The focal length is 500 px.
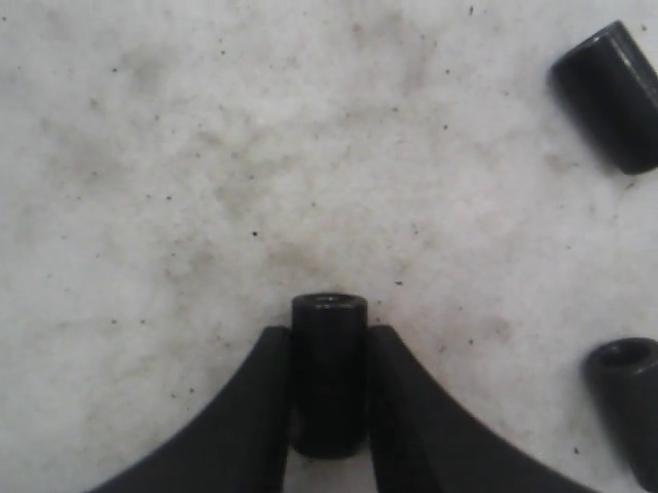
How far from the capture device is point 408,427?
7.7cm

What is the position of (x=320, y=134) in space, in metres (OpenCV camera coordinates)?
(-0.002, -0.022, 0.124)

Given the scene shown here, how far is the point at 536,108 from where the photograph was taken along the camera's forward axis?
0.423 ft

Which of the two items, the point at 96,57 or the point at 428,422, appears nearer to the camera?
the point at 428,422

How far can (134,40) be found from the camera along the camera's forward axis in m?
0.119

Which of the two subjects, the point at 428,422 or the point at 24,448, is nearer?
the point at 428,422

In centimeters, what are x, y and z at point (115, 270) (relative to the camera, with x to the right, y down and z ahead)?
(-5.0, 1.1, 11.9)

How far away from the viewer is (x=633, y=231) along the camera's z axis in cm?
13.2

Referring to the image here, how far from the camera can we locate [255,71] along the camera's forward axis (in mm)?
122

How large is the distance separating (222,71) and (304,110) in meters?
0.022

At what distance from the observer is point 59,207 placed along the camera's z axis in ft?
0.386

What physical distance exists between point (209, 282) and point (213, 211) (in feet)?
0.057

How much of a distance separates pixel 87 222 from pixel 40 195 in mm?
12

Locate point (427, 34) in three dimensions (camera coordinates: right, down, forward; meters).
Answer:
(0.024, -0.047, 0.126)

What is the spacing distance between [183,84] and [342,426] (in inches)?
3.38

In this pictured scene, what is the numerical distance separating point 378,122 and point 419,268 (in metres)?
0.038

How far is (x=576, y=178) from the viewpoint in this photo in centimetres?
13.0

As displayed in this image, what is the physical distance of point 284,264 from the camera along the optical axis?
12.3 cm

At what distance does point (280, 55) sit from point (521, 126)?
2.48 inches

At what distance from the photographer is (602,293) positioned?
0.131m

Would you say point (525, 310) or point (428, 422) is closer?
point (428, 422)
